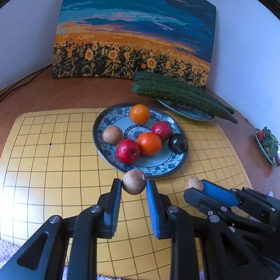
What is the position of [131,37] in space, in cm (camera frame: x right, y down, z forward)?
(-1.8, -27.9, 29.1)

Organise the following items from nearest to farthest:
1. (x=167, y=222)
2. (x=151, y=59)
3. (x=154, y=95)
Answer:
(x=167, y=222), (x=154, y=95), (x=151, y=59)

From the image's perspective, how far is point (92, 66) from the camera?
12.17 inches

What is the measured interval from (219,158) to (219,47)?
1.484ft

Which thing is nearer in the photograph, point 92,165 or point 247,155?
point 92,165

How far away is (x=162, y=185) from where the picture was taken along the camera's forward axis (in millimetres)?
172

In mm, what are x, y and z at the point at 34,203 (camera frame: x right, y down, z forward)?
(-123, 73, 111)

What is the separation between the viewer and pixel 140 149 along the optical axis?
17.6cm

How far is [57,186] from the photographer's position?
134mm

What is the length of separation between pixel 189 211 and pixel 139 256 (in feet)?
0.287

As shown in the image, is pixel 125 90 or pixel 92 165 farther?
pixel 125 90

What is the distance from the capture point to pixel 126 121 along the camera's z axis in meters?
0.228

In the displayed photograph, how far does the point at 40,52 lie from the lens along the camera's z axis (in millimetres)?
268

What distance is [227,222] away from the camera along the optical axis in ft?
0.258

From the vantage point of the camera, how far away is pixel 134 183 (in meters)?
0.112

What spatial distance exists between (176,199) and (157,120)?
0.463 ft

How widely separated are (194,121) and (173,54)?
22.1 cm
